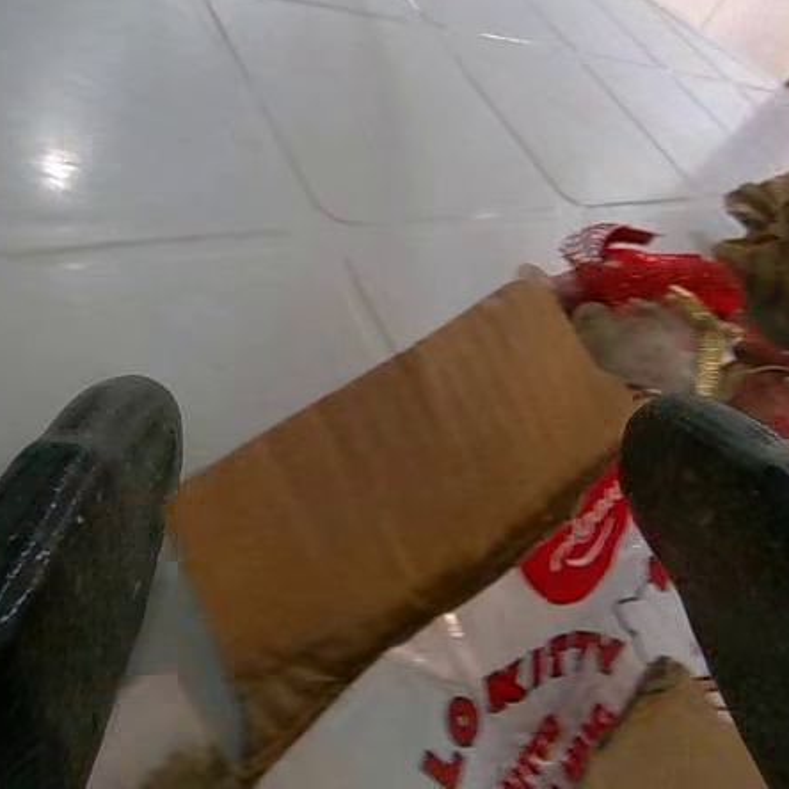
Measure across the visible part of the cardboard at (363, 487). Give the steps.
Actual size ≈ 3.7 cm
Edges: (302, 413), (459, 604)
Size in pixels = √((459 − 302)² + (604 − 413)²) = 247 px
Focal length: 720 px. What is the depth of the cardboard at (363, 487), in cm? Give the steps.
Depth = focal length × actual size / size in pixels = 720 × 3.7 / 247 = 10.8 cm
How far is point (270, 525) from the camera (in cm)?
10.0
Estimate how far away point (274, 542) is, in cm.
9.9
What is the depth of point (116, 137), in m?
0.154
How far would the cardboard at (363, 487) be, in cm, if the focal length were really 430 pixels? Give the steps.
Depth = focal length × actual size / size in pixels = 430 × 3.7 / 247 = 6.4 cm
